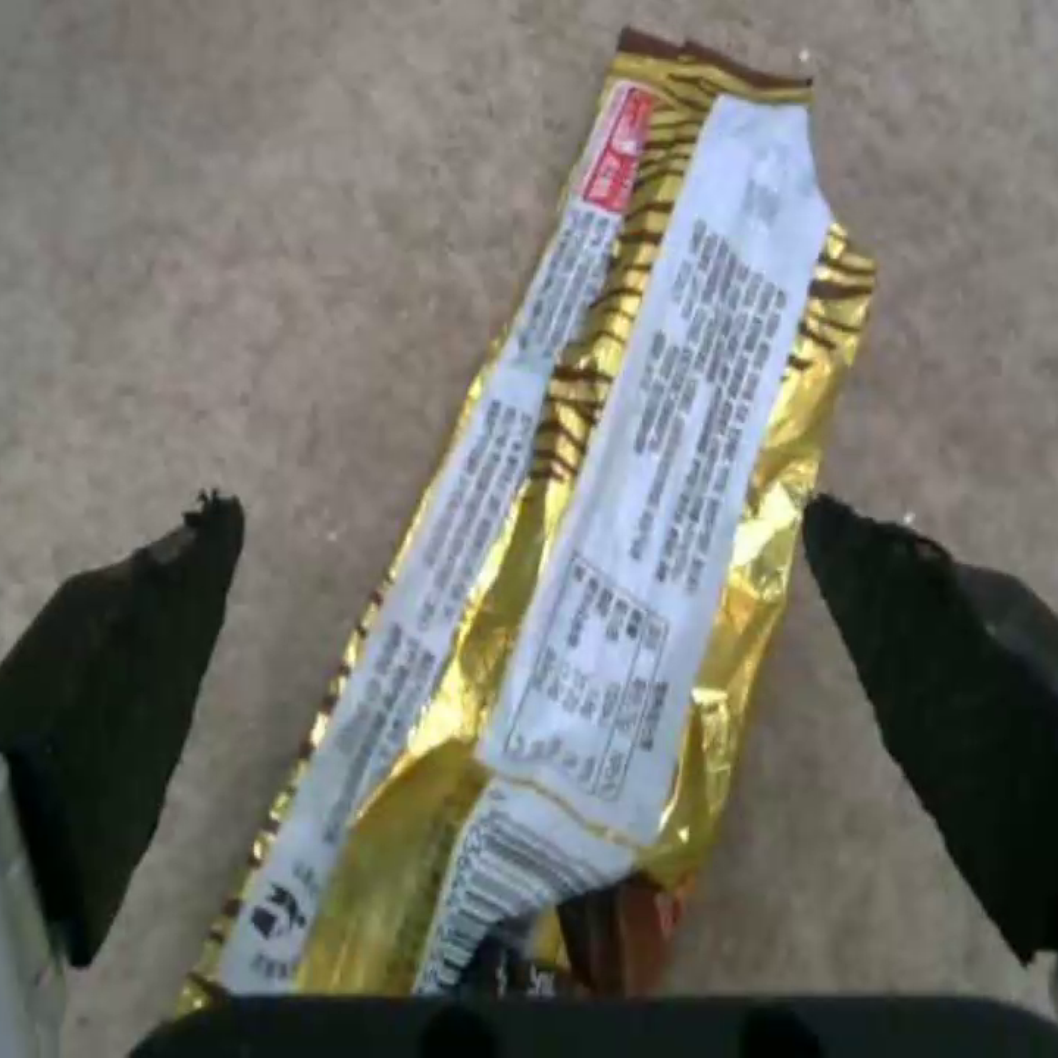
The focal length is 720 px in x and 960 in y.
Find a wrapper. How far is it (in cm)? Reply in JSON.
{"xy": [497, 810], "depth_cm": 11.3}
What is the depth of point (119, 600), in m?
0.091
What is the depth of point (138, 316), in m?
0.166
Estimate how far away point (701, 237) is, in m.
0.151
